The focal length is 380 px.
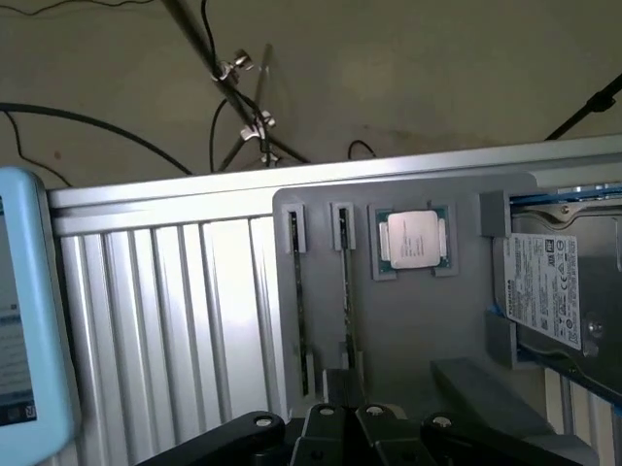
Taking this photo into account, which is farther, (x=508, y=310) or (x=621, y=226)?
(x=508, y=310)

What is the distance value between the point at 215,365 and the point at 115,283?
0.344 feet

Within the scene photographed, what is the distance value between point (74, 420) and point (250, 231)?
0.623ft

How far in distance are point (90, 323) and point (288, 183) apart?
19.6cm

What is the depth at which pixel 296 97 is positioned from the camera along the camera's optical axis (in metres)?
1.14

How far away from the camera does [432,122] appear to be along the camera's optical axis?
45.15 inches

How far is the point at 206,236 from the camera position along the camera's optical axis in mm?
309

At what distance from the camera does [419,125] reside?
1.15 m

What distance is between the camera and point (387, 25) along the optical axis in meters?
1.15

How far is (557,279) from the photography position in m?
0.22

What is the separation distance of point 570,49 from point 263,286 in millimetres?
1326

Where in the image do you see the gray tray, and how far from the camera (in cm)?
(408, 331), 30.1 cm

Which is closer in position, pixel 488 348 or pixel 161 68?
pixel 488 348

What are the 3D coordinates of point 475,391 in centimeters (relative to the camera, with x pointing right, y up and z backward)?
(10.6, -9.9, -24.2)

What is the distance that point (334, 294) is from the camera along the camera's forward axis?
0.30 metres

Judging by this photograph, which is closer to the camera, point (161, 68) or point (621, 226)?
point (621, 226)

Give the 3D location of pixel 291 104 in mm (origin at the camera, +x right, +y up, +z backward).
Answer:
(-57, 398, -1141)

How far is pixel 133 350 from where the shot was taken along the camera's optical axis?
0.31m
